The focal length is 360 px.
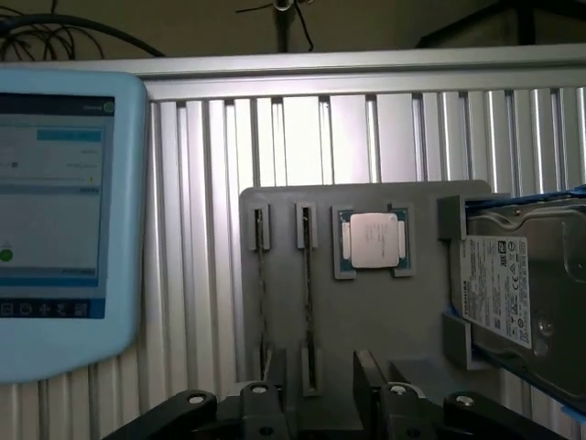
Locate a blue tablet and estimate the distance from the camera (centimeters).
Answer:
[54, 230], 26.4 centimeters

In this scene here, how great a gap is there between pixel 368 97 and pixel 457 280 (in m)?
0.17

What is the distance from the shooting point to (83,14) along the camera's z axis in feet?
3.82

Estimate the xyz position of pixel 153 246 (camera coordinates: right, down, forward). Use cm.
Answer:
(-11.5, 1.8, 29.8)

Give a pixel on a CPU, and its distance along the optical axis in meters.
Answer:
(374, 240), 0.280 meters

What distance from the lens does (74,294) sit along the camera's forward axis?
261mm

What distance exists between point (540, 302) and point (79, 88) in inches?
13.04

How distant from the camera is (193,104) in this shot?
0.30m

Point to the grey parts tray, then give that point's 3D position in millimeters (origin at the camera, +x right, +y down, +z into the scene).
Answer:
(367, 321), at (61, 78, 291)

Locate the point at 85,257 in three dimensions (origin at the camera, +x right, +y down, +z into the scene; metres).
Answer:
(-0.152, 0.024, 0.263)

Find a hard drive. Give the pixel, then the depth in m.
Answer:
(517,293), 0.205 m

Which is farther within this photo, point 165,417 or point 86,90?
point 86,90

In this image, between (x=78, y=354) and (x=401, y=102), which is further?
(x=401, y=102)

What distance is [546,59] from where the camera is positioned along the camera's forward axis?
306mm

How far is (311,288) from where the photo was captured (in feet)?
0.95

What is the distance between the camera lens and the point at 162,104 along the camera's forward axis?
30.0cm

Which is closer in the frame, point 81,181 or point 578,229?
point 578,229

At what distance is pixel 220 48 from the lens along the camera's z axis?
3.800ft

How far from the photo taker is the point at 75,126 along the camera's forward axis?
267 mm

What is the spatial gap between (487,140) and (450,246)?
0.10 m

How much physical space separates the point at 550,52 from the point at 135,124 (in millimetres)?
349
